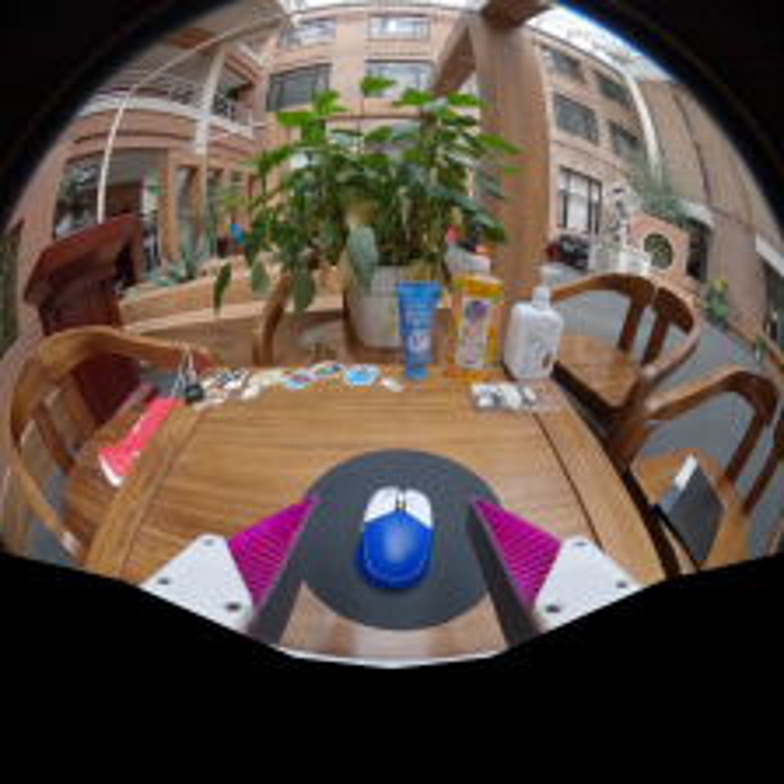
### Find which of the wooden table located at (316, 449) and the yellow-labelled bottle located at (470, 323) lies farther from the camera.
Given the wooden table located at (316, 449) and the yellow-labelled bottle located at (470, 323), the farther one from the lens is the yellow-labelled bottle.

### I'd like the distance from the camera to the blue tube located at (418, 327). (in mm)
In this image, the depth of the blue tube located at (418, 327) is roughly 465 millimetres.

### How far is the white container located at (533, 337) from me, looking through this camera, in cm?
The white container located at (533, 337) lies at roughly 46.1 centimetres from the camera.

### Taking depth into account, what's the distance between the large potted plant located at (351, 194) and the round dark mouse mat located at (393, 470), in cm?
Measured point to point, the large potted plant located at (351, 194) and the round dark mouse mat located at (393, 470) are 70.2 centimetres apart.

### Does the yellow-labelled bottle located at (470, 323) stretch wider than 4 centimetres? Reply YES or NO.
YES

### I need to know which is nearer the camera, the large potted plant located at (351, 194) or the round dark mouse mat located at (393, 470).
The nearer to the camera, of the large potted plant located at (351, 194) and the round dark mouse mat located at (393, 470), is the round dark mouse mat.

